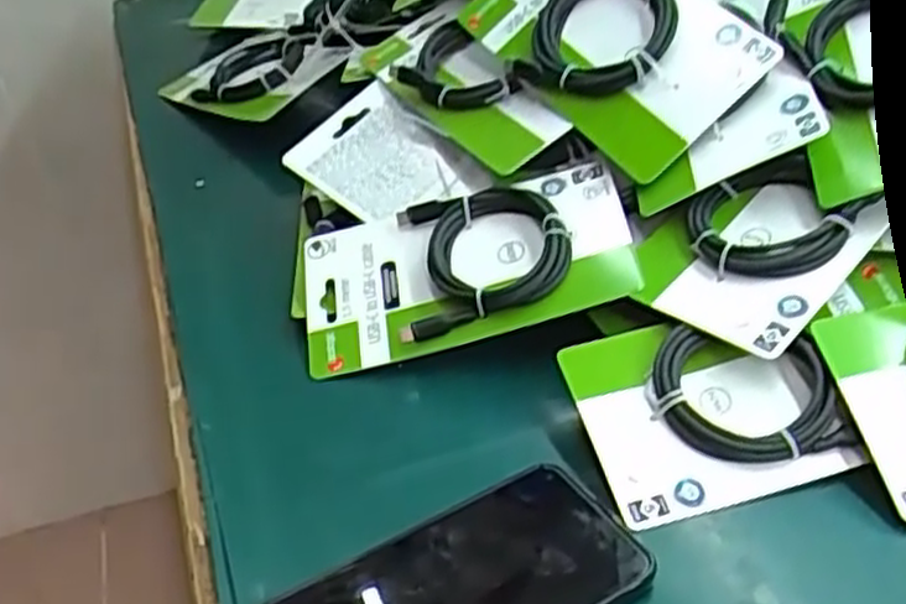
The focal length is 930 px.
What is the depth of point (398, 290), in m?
0.494
